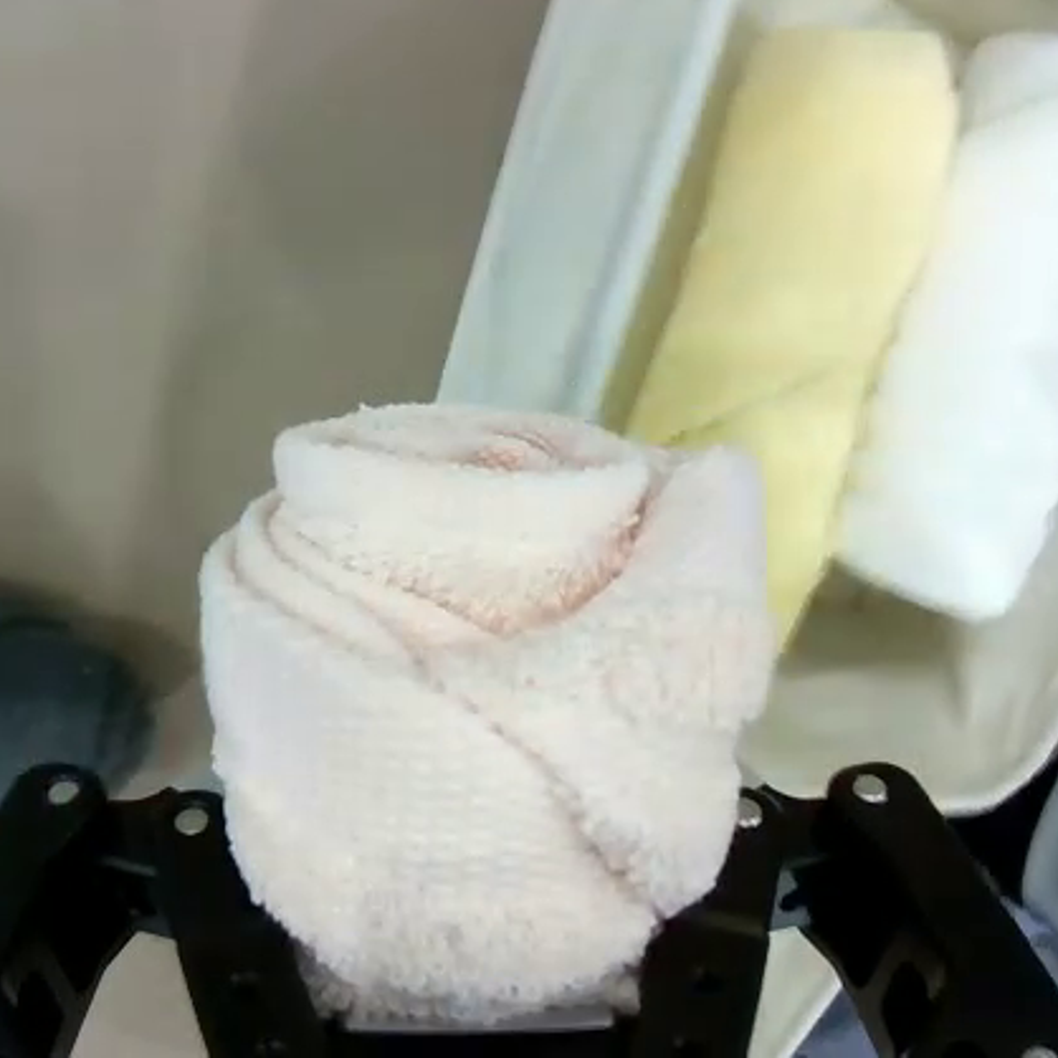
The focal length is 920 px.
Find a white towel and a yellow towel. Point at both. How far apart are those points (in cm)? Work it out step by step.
White towel: at (487, 626), depth ≈ 8.9 cm
Yellow towel: at (818, 229), depth ≈ 26.5 cm
Offset across the image ≈ 13.6 cm
Depth offset = 26.5 − 8.9 = 17.6 cm
Distance = √(offset across the image² + depth offset²) = √(13.6² + 17.6²) = 22.2 cm
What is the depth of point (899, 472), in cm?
27.5
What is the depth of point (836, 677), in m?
0.323
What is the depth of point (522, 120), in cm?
30.6
